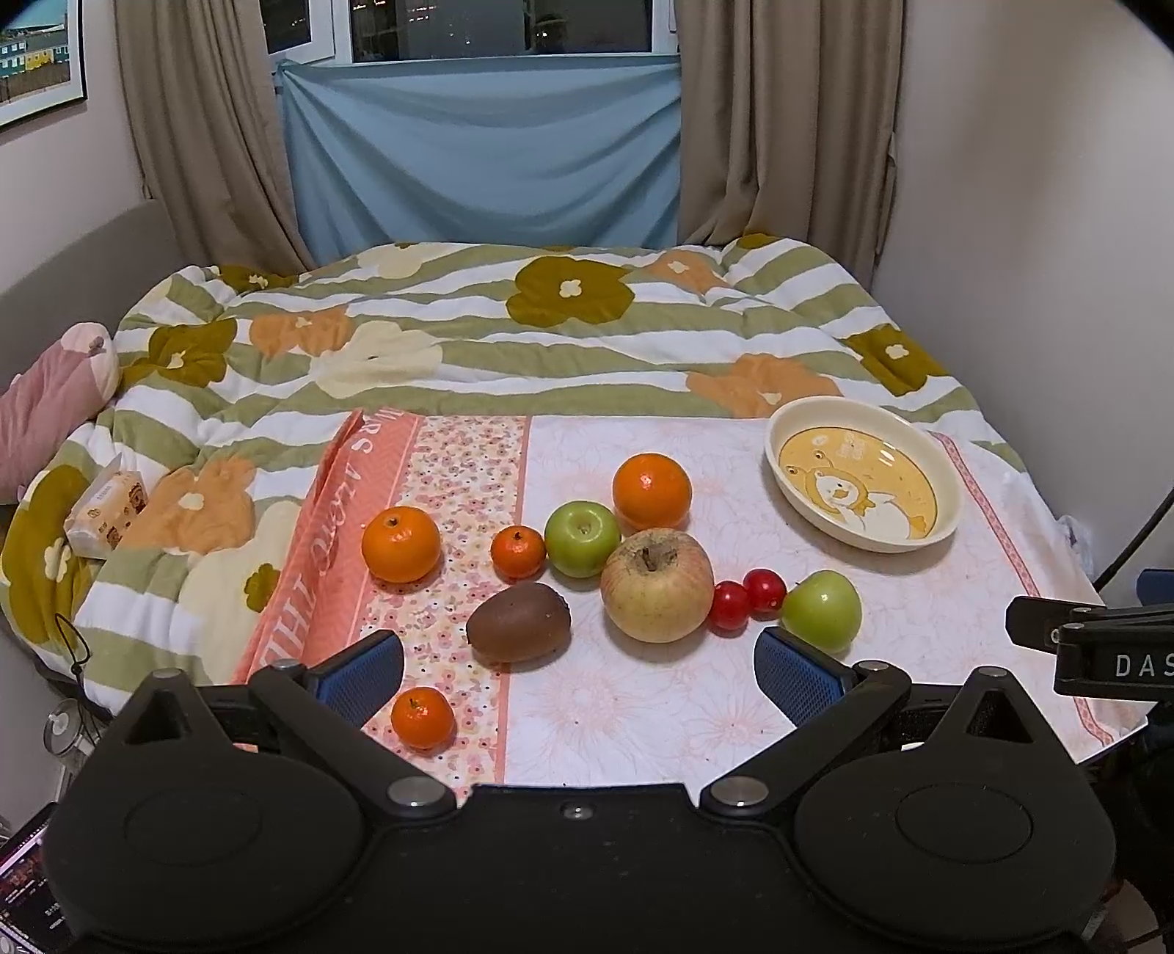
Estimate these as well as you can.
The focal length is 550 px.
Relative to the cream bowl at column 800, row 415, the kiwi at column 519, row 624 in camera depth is closer.
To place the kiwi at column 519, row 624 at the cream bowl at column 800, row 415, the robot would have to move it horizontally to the right in the image.
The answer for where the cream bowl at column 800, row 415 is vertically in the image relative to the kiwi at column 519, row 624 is up.
